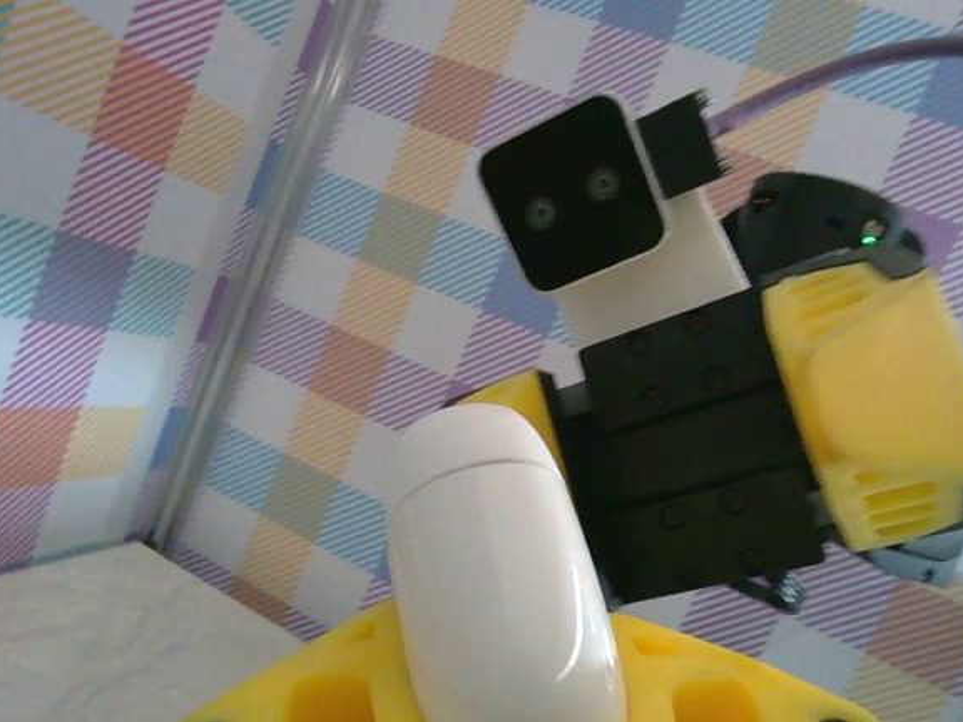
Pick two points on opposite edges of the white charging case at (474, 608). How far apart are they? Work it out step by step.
Physical span ≈ 1.9 cm
Edge pixels: (402, 627), (598, 578)
Span in the image = √((598 − 402)² + (627 − 578)²) = 202 px
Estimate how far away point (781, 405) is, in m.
0.16
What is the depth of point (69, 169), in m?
0.58
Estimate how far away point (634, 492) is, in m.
0.17
